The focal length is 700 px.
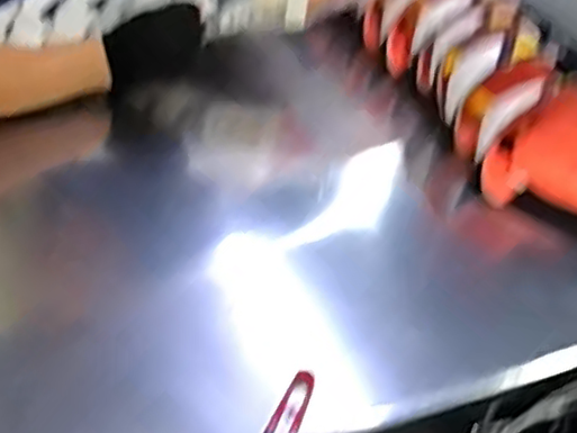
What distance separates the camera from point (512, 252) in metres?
0.89

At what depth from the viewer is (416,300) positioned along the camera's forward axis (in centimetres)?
94.3

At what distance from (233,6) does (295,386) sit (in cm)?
46.1

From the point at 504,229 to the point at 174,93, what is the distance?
442 millimetres

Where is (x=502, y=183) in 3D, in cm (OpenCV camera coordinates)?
(23.6, -3.6, 82.0)

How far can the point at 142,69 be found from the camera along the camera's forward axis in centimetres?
78.5

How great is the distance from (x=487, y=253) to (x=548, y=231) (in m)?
0.07

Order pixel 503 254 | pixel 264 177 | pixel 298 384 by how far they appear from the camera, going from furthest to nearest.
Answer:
pixel 264 177
pixel 503 254
pixel 298 384

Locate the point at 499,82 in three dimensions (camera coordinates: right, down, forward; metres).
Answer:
(0.232, -0.149, 0.815)

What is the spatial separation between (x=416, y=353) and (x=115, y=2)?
1.901 feet

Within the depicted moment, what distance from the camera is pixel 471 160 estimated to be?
0.84 meters

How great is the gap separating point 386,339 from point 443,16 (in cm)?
42.1

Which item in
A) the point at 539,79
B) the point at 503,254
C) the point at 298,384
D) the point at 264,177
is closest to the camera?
the point at 298,384

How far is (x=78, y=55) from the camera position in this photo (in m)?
0.73

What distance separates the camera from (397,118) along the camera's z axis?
989 millimetres

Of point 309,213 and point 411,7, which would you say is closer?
point 411,7

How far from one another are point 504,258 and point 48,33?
0.60m

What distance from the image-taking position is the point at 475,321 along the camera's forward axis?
915mm

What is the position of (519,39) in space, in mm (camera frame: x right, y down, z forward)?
(251, -195, 812)

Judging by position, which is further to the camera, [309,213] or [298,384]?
[309,213]

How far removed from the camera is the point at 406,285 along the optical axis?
3.101 ft

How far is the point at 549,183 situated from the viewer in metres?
0.82

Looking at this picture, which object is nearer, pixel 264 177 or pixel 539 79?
pixel 539 79
